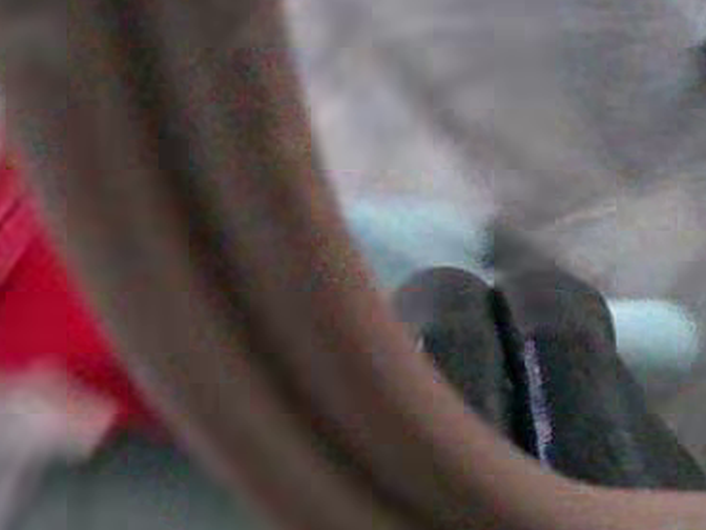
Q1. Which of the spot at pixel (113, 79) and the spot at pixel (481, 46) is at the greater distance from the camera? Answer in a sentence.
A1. The spot at pixel (481, 46) is the farther one.

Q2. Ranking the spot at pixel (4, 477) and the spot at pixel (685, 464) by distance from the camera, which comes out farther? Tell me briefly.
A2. The spot at pixel (4, 477), I'd say.

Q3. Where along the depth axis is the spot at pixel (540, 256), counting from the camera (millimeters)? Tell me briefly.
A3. 793 millimeters.

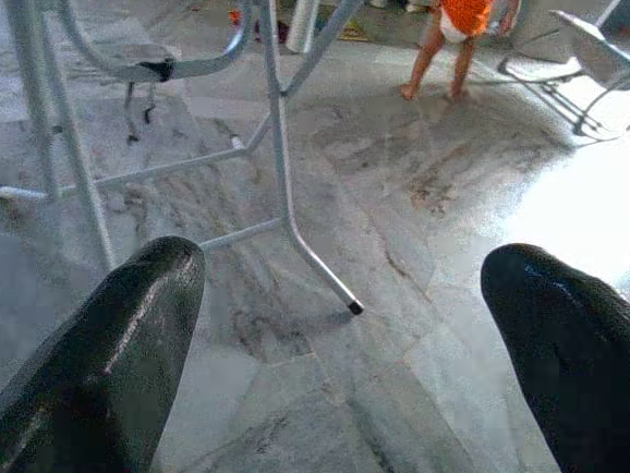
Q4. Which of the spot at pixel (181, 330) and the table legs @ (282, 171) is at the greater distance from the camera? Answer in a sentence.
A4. The table legs @ (282, 171) are the farther one.

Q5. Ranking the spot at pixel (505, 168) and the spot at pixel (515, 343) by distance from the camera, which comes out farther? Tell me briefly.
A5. The spot at pixel (505, 168), I'd say.

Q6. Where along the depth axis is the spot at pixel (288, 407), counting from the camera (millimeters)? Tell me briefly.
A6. 787 millimeters.

